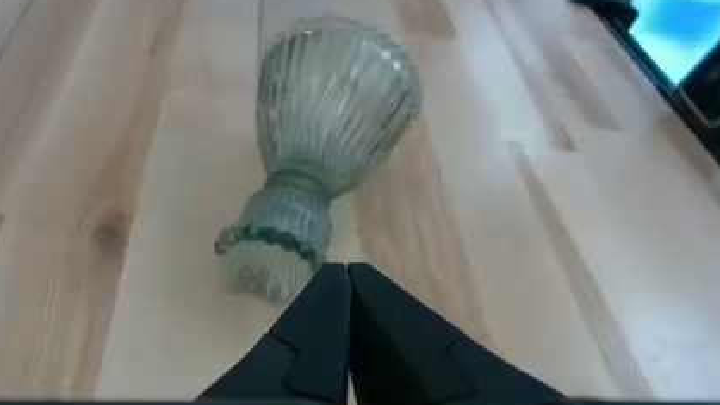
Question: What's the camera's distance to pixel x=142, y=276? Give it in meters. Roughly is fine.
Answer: Approximately 0.19 meters

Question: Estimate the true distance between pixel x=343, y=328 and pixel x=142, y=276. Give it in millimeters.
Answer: Approximately 139 millimeters

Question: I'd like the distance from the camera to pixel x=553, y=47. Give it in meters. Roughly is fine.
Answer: Approximately 0.43 meters

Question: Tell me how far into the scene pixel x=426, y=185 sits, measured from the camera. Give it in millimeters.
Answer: Approximately 275 millimeters

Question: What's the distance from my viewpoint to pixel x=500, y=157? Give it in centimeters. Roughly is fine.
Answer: Approximately 31 centimeters

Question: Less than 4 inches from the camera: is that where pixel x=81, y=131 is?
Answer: No

